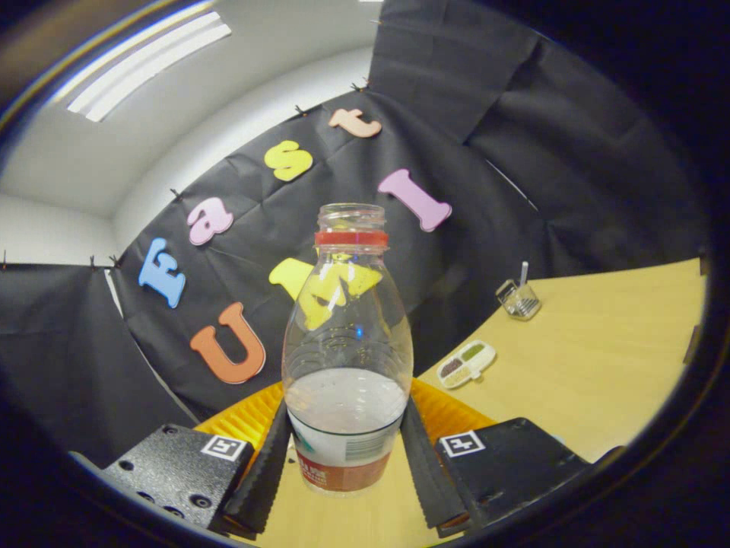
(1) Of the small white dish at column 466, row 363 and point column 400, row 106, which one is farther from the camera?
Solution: Point column 400, row 106.
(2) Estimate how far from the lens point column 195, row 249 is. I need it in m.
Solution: 0.914 m.
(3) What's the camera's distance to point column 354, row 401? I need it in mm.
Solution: 86 mm.
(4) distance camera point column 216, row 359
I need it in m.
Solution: 0.793 m.
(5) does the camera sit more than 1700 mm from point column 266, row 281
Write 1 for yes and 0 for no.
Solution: 0
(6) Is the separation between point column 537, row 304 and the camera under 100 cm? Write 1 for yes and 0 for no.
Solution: 1
